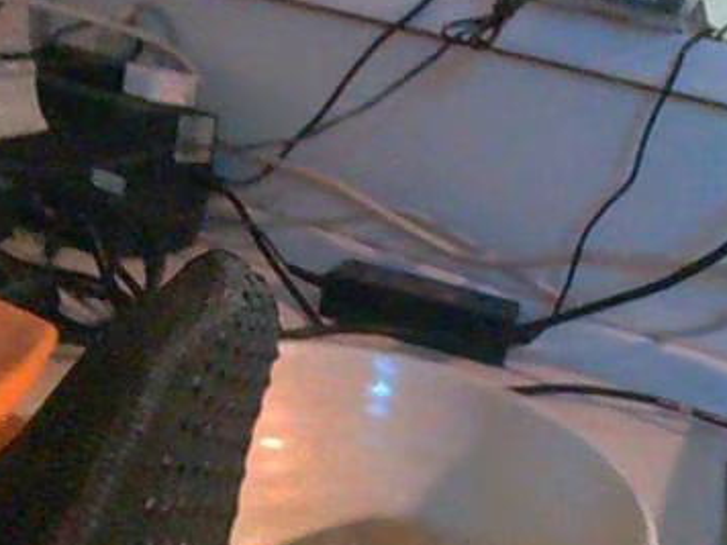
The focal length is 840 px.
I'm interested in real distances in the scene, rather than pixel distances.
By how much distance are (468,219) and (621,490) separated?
13.23 inches

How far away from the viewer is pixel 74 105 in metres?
0.580

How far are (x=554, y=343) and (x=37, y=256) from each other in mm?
338

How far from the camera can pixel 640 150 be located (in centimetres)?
50.1

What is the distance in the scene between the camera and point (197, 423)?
0.078 m

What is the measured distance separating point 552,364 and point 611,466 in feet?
0.951

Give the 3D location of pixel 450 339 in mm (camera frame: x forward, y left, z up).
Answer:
(538, -57, -44)

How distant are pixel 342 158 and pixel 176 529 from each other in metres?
0.544

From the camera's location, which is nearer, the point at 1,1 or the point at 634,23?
the point at 634,23

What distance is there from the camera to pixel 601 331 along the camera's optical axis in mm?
546

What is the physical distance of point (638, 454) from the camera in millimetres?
449

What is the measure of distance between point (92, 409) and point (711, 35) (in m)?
0.507

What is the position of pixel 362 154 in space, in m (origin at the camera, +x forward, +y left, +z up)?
(0.599, 0.000, 0.086)

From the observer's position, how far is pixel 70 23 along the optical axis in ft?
2.222

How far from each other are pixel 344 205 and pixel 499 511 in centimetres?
36.3

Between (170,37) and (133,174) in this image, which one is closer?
(133,174)

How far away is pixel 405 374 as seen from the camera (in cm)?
31.9

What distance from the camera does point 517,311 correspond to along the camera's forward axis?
0.548m

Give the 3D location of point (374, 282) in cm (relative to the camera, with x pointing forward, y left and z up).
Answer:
(55.1, -0.8, -0.6)

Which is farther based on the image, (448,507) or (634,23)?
(634,23)

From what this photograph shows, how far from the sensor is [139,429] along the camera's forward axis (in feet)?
0.227

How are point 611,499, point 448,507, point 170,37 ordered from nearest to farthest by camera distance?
point 611,499, point 448,507, point 170,37

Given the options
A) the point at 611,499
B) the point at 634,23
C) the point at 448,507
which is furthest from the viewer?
the point at 634,23
